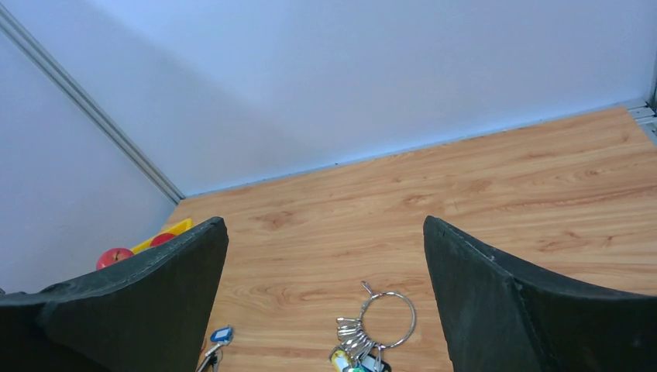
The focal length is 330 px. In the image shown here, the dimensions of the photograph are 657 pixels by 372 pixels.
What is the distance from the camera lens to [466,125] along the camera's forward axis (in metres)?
0.689

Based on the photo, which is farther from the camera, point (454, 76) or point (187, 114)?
point (187, 114)

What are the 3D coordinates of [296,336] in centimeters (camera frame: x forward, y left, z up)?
(51.8, 4.5, -23.8)

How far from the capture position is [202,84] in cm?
76.4

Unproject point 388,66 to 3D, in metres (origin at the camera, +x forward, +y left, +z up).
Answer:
(0.641, -0.122, 0.228)

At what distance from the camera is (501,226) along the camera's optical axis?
1.654 ft

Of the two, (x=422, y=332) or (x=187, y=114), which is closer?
(x=422, y=332)

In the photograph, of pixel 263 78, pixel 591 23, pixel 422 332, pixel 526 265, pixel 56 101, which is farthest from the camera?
pixel 56 101

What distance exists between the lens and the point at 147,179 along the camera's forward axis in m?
1.007

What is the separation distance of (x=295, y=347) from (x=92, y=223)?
0.667 metres

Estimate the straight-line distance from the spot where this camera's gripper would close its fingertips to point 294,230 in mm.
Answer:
566

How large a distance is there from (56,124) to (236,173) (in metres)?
0.450

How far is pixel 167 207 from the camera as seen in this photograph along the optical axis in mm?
1051

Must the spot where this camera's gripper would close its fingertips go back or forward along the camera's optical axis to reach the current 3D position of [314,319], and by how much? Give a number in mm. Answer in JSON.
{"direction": "forward", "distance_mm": 378}

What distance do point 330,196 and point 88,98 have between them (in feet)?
2.291

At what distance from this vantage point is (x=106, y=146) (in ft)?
2.999

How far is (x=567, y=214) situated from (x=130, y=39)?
892mm

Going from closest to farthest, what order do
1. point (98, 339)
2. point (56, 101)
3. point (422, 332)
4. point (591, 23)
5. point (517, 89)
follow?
point (98, 339) < point (422, 332) < point (591, 23) < point (517, 89) < point (56, 101)

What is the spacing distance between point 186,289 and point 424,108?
0.656 meters

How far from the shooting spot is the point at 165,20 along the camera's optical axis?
0.676 m

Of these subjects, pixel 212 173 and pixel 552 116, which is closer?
pixel 552 116

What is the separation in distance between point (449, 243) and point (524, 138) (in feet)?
1.988

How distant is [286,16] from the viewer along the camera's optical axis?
24.37 inches

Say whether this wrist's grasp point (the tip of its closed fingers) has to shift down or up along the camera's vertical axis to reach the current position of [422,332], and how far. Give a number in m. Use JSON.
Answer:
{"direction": "down", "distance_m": 0.180}

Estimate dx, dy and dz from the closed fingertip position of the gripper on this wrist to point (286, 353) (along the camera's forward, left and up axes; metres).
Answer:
(0.356, 0.053, -0.240)

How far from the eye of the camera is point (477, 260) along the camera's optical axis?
94mm

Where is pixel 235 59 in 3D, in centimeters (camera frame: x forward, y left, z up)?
(70.2, 18.9, 26.4)
